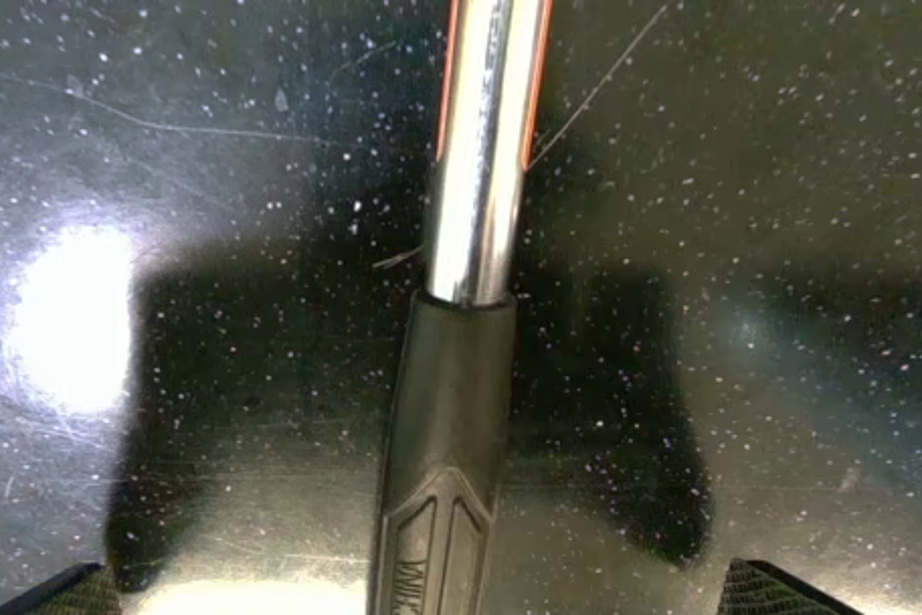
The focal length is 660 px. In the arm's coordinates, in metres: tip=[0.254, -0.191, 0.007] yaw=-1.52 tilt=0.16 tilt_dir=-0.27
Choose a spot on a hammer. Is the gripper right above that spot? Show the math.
Hammer: pixel (445, 466)
Where the gripper would land: (423, 573)
Gap right in the picture ≈ 0.002 m
Gap up in the picture ≈ 0.023 m
Picture right, in the arm's axes = (cos(yaw), sin(yaw)) = (cos(-1.52), sin(-1.52)) = (0.051, -0.999)
Picture up, in the arm's axes = (-sin(yaw), cos(yaw)) = (0.999, 0.051)
Move = gap right × picture right + gap up × picture up = 0.002 × (0.051, -0.999) + 0.023 × (0.999, 0.051) = (0.023, -0.001) m
Goal = tip + move = (0.254, -0.191) + (0.023, -0.001) = (0.277, -0.192) m
Distance to move = √(0.023² + (-0.001)²) = 0.023 m
Lined up (within 0.02 m)? 0.023 ≥ 0.02, so no
